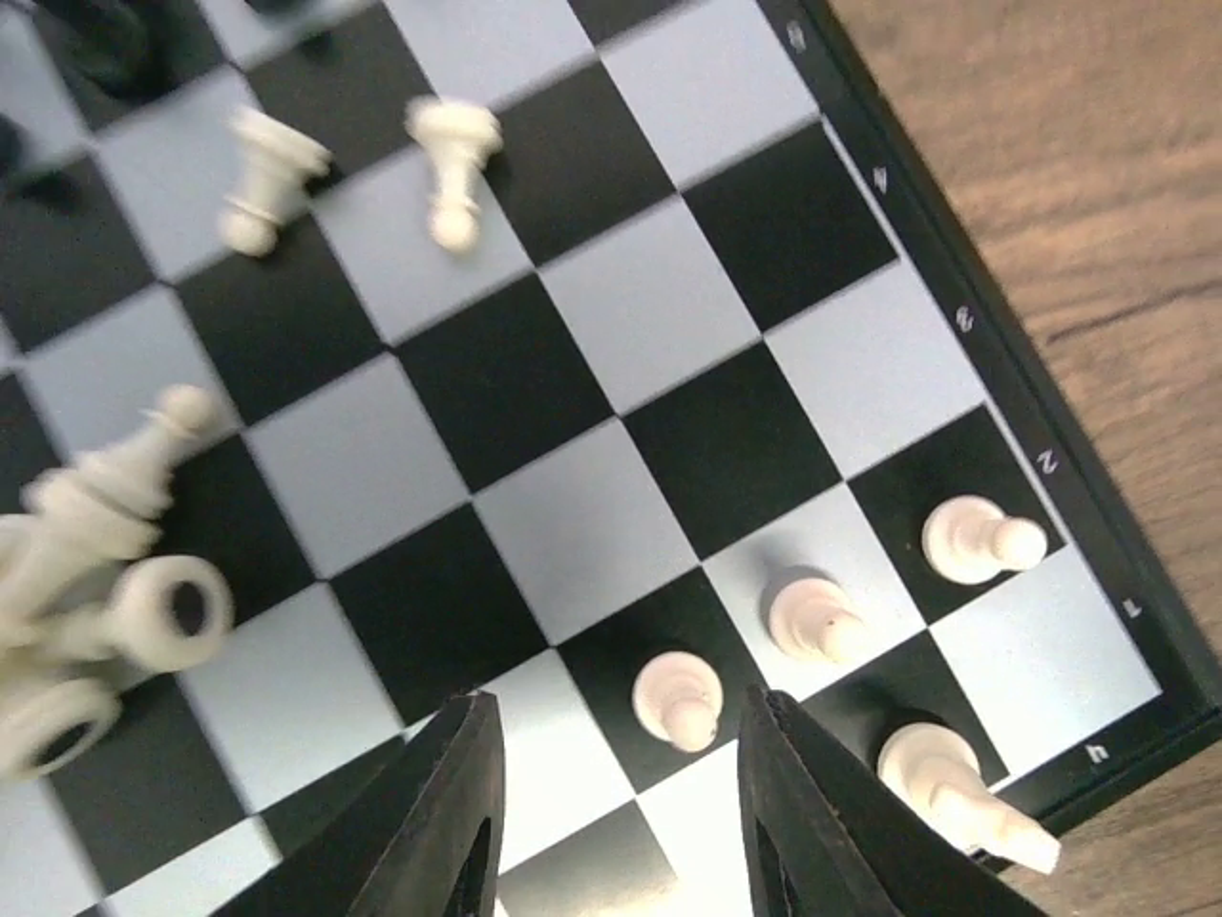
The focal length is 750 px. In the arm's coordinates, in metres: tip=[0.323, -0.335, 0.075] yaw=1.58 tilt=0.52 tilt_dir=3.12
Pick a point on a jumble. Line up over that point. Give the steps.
Jumble: at (138, 621)
Going straight down, the gripper lands at: (619, 672)
Gap right in the picture ~ -0.079 m
Gap up in the picture ~ 0.012 m
Picture right, in the arm's axes = (cos(yaw), sin(yaw)) = (cos(1.58), sin(1.58)) = (-0.009, 1.000)
Picture up, in the arm's axes = (-sin(yaw), cos(yaw)) = (-1.000, -0.009)
Move = gap right * picture right + gap up * picture up = -0.079 * (-0.009, 1.000) + 0.012 * (-1.000, -0.009) = (-0.011, -0.079) m
Target = tip + move = (0.323, -0.335) + (-0.011, -0.079) = (0.312, -0.414) m
Distance to move = sqrt((-0.011)**2 + (-0.079)**2) = 0.080 m
Lined up already (within 0.02 m)? 0.080 >= 0.02, so no
